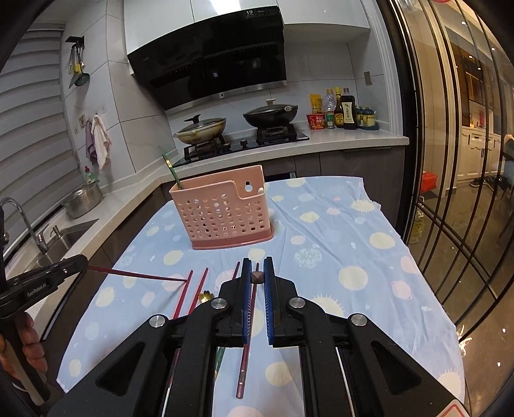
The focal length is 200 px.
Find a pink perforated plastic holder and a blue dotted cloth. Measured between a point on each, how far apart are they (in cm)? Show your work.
Pink perforated plastic holder: at (222, 209), depth ≈ 38.1 cm
Blue dotted cloth: at (334, 243), depth ≈ 36.6 cm
Offset in the image plane ≈ 22.8 cm
Depth offset = 38.1 − 36.6 = 1.5 cm
Distance = √(offset in the image plane² + depth offset²) = √(22.8² + 1.5²) = 22.8 cm
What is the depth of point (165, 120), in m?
1.264
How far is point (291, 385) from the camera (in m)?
0.168
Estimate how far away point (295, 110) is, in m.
0.996
